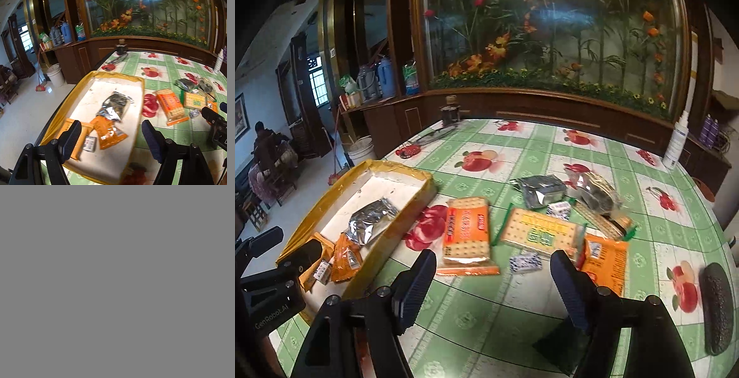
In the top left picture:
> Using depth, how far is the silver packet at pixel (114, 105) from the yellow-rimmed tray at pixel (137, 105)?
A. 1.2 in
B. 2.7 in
B
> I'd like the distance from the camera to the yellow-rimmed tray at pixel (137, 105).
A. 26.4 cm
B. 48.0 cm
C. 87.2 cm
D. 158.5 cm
A
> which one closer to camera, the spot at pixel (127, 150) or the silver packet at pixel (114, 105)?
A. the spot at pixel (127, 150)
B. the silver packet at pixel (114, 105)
A
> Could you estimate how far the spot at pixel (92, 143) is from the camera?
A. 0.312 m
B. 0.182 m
B
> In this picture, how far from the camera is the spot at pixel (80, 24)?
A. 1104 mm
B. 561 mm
A
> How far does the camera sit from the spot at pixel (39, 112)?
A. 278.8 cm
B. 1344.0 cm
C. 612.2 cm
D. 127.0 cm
D
